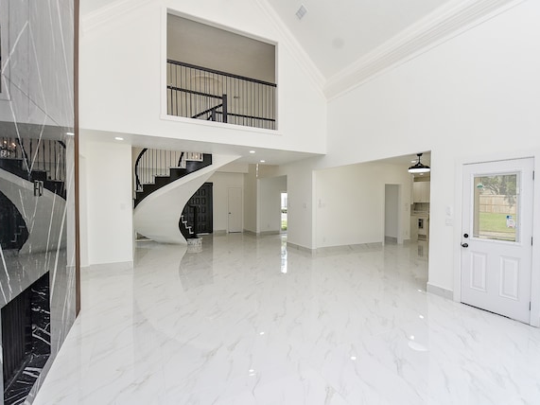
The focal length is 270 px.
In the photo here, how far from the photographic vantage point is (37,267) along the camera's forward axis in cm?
228

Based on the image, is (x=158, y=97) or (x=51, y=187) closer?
(x=51, y=187)

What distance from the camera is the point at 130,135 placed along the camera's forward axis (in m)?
5.08

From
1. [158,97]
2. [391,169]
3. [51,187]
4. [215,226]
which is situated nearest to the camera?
[51,187]

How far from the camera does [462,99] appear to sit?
3.91 m

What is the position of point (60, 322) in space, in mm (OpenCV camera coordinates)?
(-2142, 1223, 2874)

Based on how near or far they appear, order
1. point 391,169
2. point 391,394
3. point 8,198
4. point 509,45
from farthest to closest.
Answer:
point 391,169 → point 509,45 → point 391,394 → point 8,198

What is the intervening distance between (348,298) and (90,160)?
563cm

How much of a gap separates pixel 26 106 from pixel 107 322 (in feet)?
8.55

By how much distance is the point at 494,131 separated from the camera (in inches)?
142

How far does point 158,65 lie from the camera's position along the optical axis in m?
5.10

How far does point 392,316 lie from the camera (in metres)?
3.54

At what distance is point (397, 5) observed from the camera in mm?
4368

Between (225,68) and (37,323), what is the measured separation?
8.48 m

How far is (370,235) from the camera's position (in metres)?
8.60

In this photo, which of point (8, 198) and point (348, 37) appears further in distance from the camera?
point (348, 37)

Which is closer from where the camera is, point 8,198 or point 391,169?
point 8,198

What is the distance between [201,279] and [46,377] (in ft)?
9.61

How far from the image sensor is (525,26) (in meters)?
3.26

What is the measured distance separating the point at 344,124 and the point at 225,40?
13.4 feet

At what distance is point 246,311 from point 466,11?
5.16m

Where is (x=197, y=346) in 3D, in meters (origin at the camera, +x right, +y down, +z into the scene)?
(-0.75, 1.50, 2.87)

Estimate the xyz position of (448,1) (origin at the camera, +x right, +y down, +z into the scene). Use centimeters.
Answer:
(263, -295, 393)
